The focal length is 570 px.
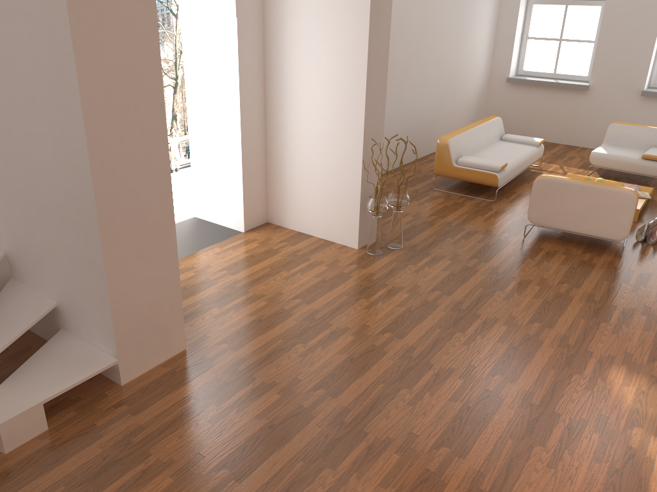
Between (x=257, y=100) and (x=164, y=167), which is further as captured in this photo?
(x=257, y=100)

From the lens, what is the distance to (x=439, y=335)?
4005 millimetres

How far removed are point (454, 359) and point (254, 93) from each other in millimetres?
3072

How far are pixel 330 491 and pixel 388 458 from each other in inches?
14.6

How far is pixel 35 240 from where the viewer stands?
11.3 feet

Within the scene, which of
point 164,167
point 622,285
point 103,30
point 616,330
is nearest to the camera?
point 103,30

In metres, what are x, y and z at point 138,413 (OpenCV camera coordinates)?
(-1.06, 0.94, 3.17)

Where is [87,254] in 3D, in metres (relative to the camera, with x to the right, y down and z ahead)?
(-1.33, 0.05, 3.15)

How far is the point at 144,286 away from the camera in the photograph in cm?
334

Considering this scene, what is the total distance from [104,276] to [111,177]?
1.81ft

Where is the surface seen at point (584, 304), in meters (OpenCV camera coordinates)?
(2.01, 0.46, 4.47)

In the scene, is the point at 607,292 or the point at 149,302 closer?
the point at 149,302

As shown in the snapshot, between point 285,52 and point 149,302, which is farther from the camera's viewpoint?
point 285,52

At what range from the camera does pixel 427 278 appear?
4.81m

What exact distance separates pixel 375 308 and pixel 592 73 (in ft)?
22.7

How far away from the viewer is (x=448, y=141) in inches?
269

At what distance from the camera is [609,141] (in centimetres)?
808

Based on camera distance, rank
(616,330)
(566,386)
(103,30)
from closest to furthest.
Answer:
(103,30) < (566,386) < (616,330)

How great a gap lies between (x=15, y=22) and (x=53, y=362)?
1844mm

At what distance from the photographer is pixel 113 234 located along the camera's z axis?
10.1 ft

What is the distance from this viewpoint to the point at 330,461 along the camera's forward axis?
2.88 metres

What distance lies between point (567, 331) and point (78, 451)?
325 cm

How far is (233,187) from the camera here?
5562 mm
